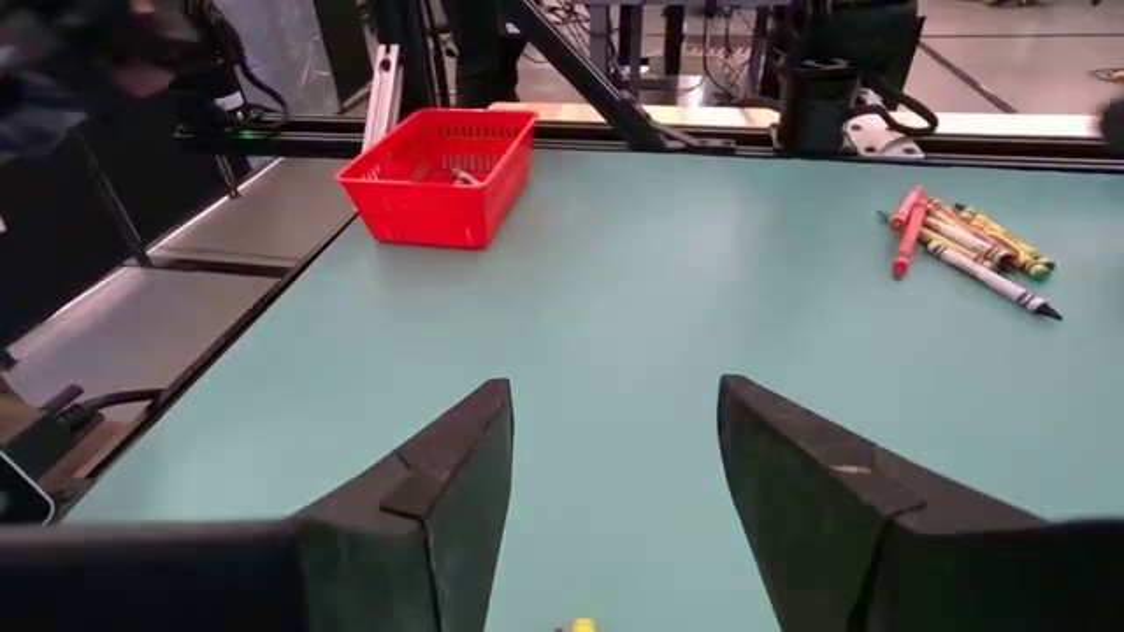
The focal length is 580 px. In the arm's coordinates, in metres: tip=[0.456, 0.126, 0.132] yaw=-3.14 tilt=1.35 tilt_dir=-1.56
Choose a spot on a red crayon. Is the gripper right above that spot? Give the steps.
Red crayon: pixel (910, 199)
Where the gripper would land: below the image
Gap right in the image ≈ 0.252 m
Gap up in the image ≈ 0.335 m
Image right, in the arm's axes = (cos(yaw), sin(yaw)) = (cos(-3.14), sin(-3.14)) = (-1.000, -0.002)
Image up, in the arm's axes = (-sin(yaw), cos(yaw)) = (0.002, -1.000)
Move = gap right × image right + gap up × image up = 0.252 × (-1.000, -0.002) + 0.335 × (0.002, -1.000) = (-0.251, -0.336) m
New position = tip + move = (0.456, 0.126) + (-0.251, -0.336) = (0.205, -0.210) m
Length of the move = √((-0.251)² + (-0.336)²) = 0.419 m
Lined up (within 0.02 m)? 0.419 ≥ 0.02, so no
